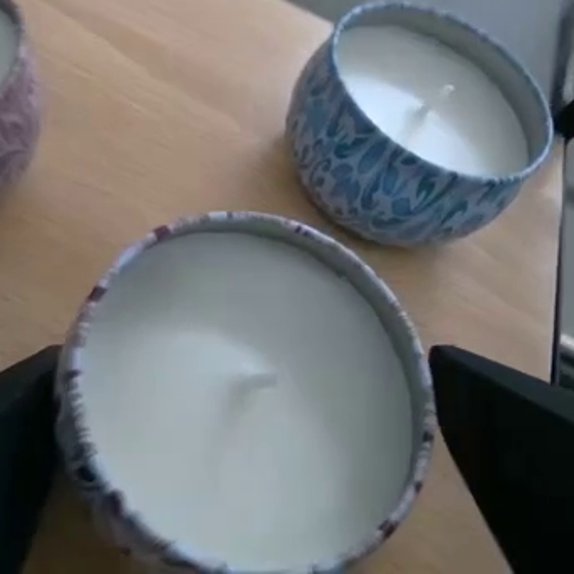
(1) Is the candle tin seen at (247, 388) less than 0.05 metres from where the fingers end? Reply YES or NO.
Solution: YES.
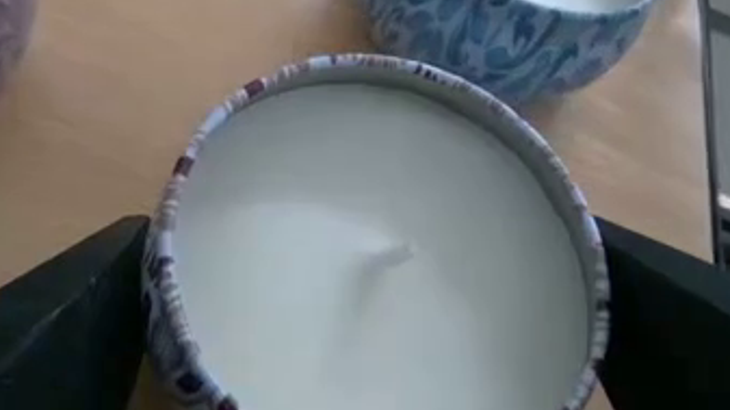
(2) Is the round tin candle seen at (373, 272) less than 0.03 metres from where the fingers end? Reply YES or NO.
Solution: YES.
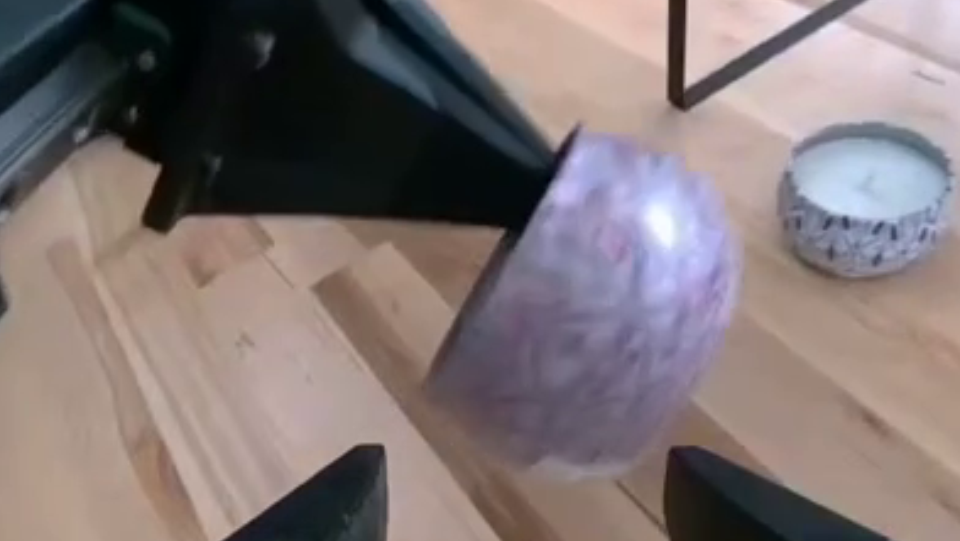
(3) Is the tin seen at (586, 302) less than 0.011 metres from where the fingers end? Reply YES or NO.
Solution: NO.
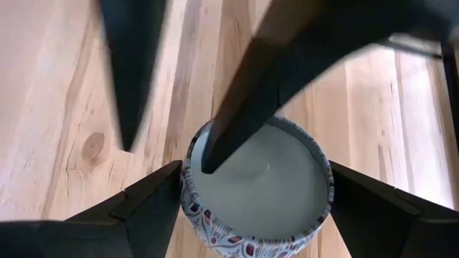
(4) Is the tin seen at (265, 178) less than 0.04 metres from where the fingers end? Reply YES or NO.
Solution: YES.
